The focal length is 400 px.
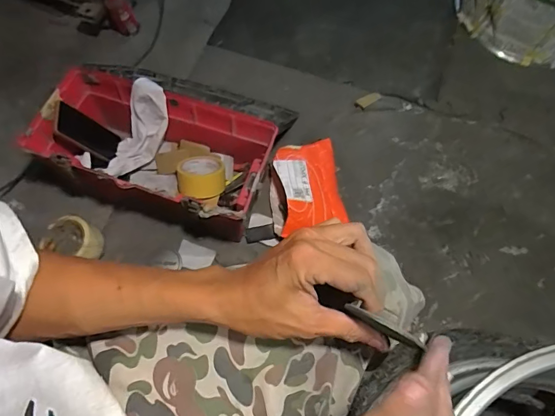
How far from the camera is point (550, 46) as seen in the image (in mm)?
986

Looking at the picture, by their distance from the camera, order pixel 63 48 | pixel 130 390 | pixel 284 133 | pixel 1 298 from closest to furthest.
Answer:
pixel 1 298 < pixel 130 390 < pixel 284 133 < pixel 63 48

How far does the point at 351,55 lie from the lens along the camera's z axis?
1074 millimetres

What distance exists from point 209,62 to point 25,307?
0.882m

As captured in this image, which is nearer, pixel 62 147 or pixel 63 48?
pixel 62 147

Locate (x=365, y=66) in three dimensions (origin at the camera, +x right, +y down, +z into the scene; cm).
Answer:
(23.2, -37.4, 105.4)

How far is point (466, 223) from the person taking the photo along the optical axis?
2.766 ft

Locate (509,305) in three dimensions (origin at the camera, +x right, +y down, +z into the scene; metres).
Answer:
(0.456, 0.193, 0.785)

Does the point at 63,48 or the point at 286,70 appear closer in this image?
the point at 286,70

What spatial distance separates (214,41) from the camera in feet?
3.452

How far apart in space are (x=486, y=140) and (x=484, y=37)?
0.297 meters

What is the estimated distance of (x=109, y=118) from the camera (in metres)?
0.874

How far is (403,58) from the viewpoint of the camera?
1036 mm

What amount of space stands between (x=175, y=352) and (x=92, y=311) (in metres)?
0.079

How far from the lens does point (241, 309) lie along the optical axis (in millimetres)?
302

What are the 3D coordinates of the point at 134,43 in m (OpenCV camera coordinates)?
(-0.389, -0.445, 1.082)

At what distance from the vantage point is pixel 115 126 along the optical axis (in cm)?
88.6

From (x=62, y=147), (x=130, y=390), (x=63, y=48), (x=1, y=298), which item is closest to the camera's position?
(x=1, y=298)

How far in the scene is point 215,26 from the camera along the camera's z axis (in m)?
1.090

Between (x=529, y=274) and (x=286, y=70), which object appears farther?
(x=286, y=70)

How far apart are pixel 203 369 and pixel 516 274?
0.718m

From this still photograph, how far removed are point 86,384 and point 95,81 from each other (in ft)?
2.151

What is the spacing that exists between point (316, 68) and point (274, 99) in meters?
0.181
